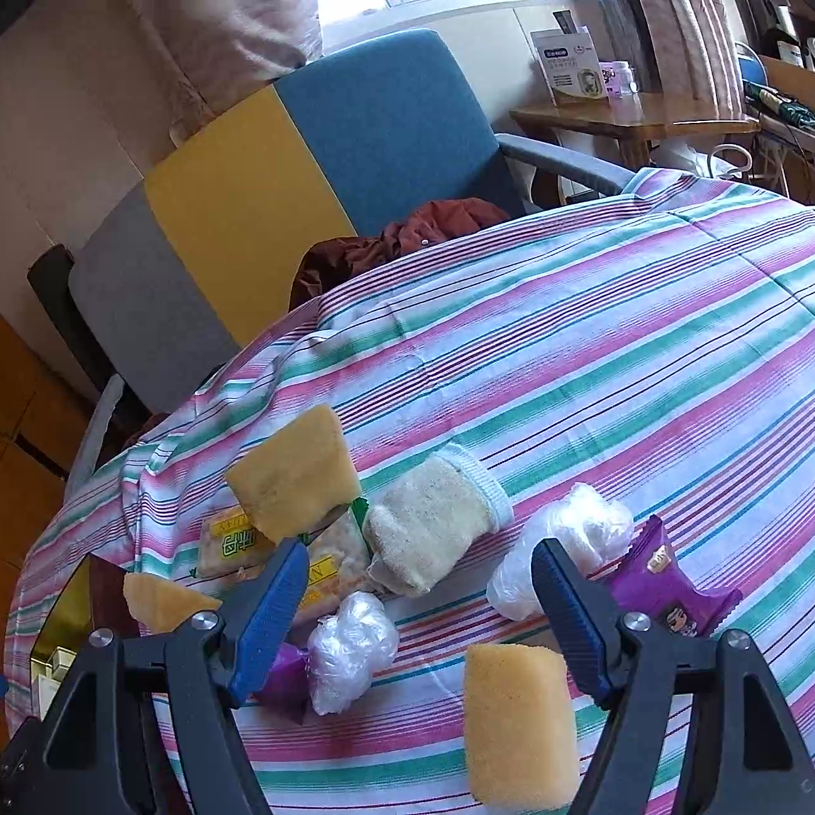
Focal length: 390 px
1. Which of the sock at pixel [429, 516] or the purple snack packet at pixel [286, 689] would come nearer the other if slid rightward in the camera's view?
the purple snack packet
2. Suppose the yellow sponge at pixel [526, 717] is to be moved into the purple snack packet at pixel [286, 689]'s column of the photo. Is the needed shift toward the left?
yes
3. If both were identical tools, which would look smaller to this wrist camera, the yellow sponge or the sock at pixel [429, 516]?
the sock
